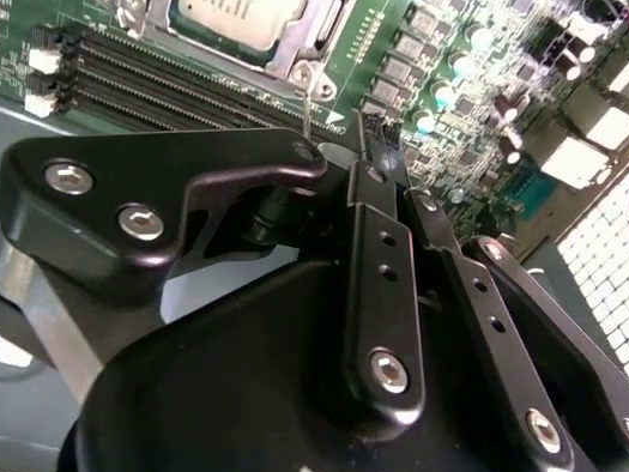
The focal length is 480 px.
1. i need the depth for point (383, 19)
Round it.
approx. 18 cm
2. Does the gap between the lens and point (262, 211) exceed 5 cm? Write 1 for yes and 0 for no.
1
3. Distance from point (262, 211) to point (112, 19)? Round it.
approx. 13 cm
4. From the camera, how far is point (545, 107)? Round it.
approx. 20 cm
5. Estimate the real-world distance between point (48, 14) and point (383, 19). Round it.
approx. 13 cm
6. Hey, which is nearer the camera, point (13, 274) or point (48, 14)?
point (13, 274)
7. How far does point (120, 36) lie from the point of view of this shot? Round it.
approx. 19 cm
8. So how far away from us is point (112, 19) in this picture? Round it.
approx. 19 cm
